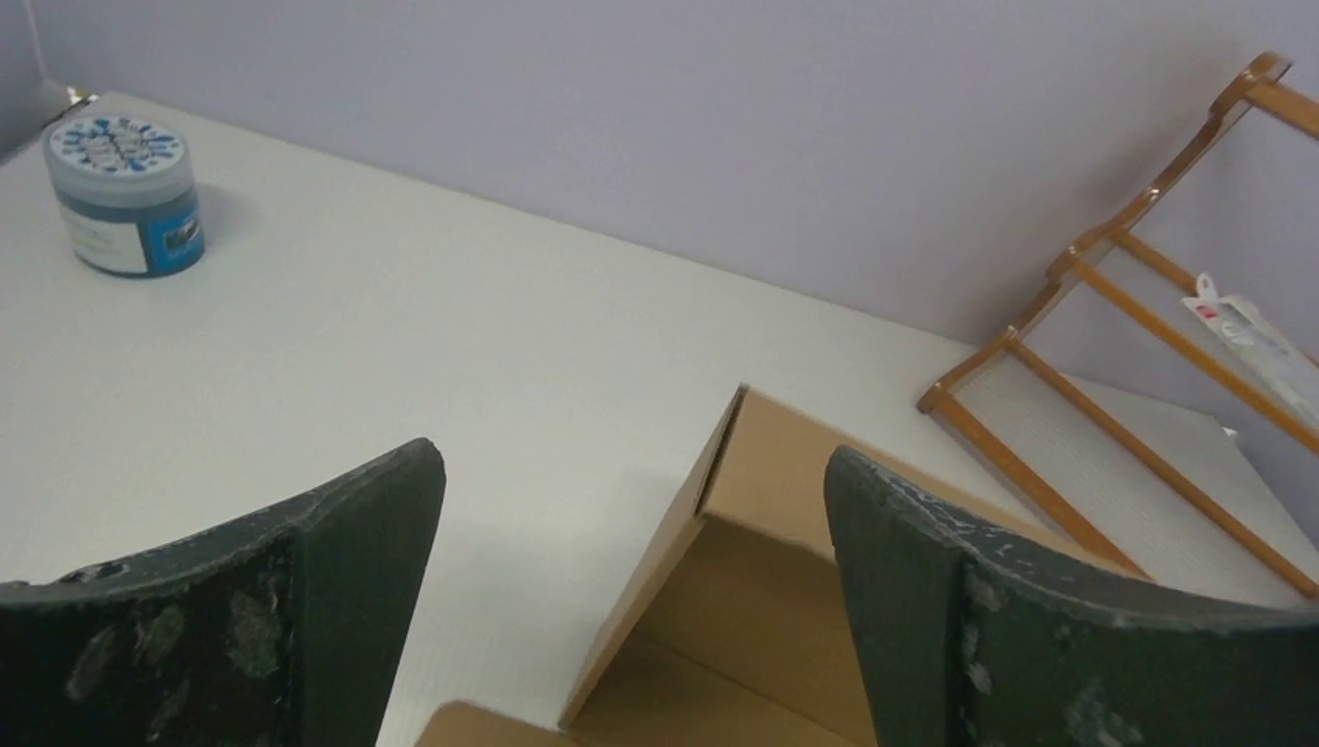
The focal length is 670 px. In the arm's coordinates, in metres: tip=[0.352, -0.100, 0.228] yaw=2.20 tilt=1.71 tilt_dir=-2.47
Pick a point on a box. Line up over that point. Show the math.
Box: pixel (780, 515)
Spot straight below the gripper: below the picture
Error right in the picture ≈ 0.061 m
Error up in the picture ≈ 0.026 m
Picture right, in the arm's axes = (cos(yaw), sin(yaw)) = (cos(2.20), sin(2.20)) = (-0.589, 0.808)
Picture up, in the arm's axes = (-sin(yaw), cos(yaw)) = (-0.808, -0.589)
Move = error right · picture right + error up · picture up = 0.061 · (-0.589, 0.808) + 0.026 · (-0.808, -0.589) = (-0.057, 0.034) m
New position = tip + move = (0.352, -0.100) + (-0.057, 0.034) = (0.295, -0.066) m
Distance to move = √((-0.057)² + 0.034²) = 0.066 m
Lined up before moving (within 0.02 m)? 0.066 ≥ 0.02, so no
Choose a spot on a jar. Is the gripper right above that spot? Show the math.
Jar: pixel (125, 193)
Spot straight below the gripper: below the picture
Error right in the picture ≈ -0.249 m
Error up in the picture ≈ 0.233 m
Picture right, in the arm's axes = (cos(yaw), sin(yaw)) = (cos(2.20), sin(2.20)) = (-0.589, 0.808)
Picture up, in the arm's axes = (-sin(yaw), cos(yaw)) = (-0.808, -0.589)
Move = error right · picture right + error up · picture up = -0.249 · (-0.589, 0.808) + 0.233 · (-0.808, -0.589) = (-0.042, -0.338) m
New position = tip + move = (0.352, -0.100) + (-0.042, -0.338) = (0.310, -0.438) m
Distance to move = √((-0.042)² + (-0.338)²) = 0.341 m
Lined up (within 0.02 m)? 0.341 ≥ 0.02, so no
